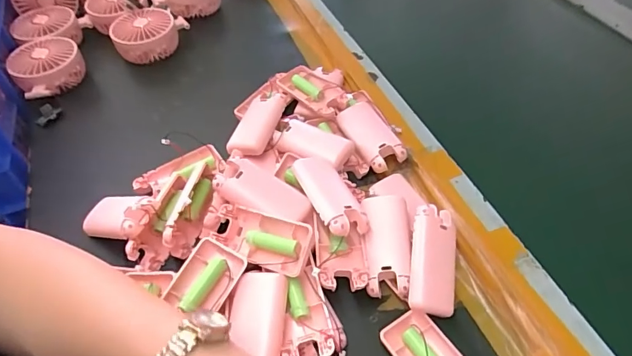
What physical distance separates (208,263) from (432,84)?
760 mm

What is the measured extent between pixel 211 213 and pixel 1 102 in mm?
343

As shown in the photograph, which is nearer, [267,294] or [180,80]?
[267,294]

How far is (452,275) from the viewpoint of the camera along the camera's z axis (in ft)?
1.26

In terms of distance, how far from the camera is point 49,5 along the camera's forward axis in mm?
649

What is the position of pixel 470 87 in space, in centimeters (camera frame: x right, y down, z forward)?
(33.6, -19.7, 94.9)

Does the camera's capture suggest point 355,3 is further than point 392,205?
Yes

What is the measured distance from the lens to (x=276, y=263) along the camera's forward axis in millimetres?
372

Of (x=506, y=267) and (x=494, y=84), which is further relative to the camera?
(x=494, y=84)

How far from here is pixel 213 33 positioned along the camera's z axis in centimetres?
69.5

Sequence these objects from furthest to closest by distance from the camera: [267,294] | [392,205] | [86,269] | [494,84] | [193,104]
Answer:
[494,84] → [193,104] → [392,205] → [267,294] → [86,269]

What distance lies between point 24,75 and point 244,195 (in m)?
0.36

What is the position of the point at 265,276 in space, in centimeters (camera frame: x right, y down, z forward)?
(-4.2, 8.3, 36.5)

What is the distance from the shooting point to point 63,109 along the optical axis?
567mm

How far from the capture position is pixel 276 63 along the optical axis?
1.960ft

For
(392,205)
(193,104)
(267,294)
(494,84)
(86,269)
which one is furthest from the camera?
(494,84)

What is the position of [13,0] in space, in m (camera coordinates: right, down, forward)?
(-0.444, -0.260, 0.641)

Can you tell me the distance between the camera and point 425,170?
46.4cm

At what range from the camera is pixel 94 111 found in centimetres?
57.7

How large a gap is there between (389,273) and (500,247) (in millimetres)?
109

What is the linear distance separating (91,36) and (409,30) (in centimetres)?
61.8

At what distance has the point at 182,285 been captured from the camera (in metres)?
0.36

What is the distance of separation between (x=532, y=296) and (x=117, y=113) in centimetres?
53.1
